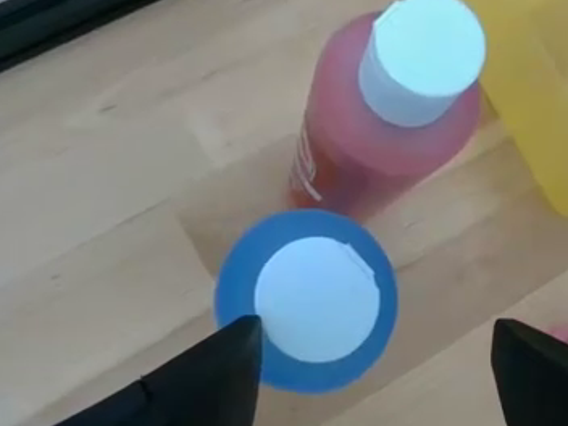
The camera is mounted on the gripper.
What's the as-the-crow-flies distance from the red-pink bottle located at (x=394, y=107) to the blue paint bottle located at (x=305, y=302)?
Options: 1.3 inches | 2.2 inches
2.2 inches
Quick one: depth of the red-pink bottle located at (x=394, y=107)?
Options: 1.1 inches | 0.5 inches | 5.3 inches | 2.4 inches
5.3 inches
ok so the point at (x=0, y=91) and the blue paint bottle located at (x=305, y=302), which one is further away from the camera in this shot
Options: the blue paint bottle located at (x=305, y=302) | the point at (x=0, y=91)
the point at (x=0, y=91)
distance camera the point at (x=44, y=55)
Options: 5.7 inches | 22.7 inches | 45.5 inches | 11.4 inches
11.4 inches
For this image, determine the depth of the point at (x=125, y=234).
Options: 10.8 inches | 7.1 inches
10.8 inches
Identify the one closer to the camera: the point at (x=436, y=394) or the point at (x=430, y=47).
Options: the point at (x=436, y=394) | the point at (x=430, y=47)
the point at (x=430, y=47)
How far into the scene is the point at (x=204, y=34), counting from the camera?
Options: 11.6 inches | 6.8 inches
11.6 inches
